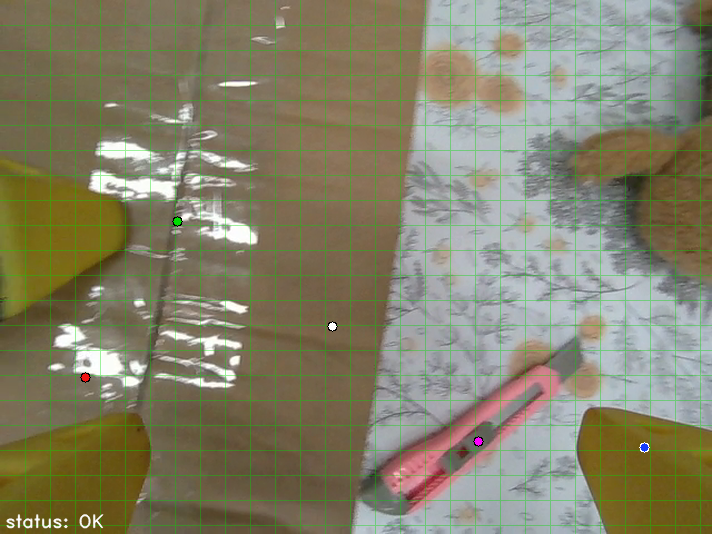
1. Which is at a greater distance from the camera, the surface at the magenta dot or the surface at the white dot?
The surface at the magenta dot.
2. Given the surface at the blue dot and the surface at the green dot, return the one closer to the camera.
The surface at the blue dot.
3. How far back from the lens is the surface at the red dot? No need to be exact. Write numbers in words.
Twelve centimetres.
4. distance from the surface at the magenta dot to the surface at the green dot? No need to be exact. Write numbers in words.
Twenty-five centimetres.
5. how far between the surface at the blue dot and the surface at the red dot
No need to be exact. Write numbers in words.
Thirteen centimetres.
